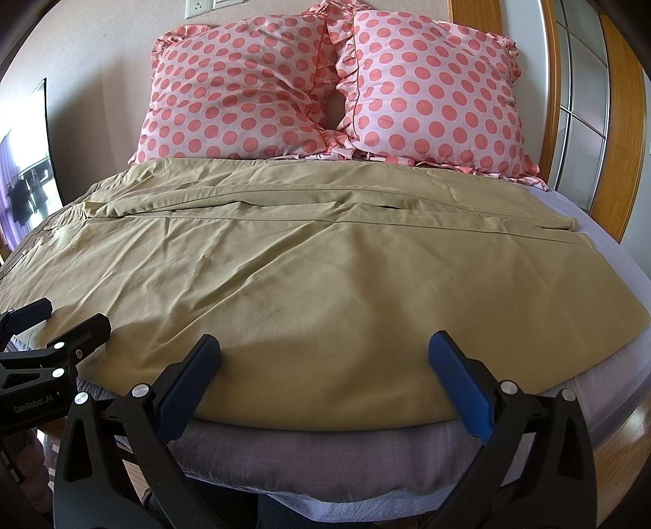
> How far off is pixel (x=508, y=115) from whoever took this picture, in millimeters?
336 mm
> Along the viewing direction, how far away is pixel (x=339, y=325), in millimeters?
129 mm
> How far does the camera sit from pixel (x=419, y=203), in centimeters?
24.2 cm
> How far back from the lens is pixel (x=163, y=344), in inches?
4.5 in
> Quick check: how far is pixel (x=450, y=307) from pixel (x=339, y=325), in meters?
0.069 m
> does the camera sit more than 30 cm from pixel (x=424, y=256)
No
